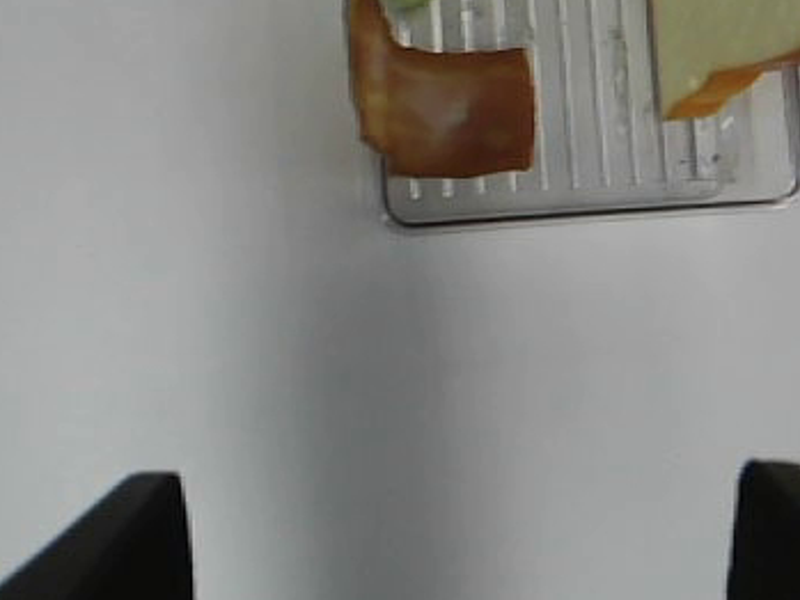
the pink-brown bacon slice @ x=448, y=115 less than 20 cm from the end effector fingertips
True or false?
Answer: false
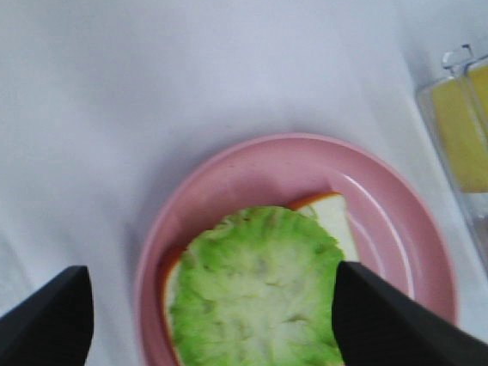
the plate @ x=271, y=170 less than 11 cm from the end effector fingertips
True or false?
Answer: false
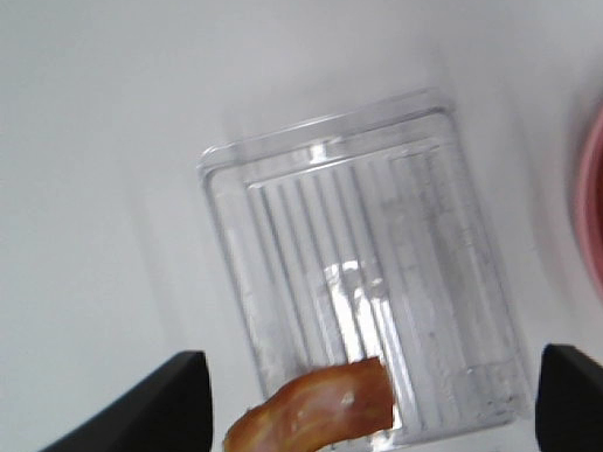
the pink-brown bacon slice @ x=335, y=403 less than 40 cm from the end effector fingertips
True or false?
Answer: true
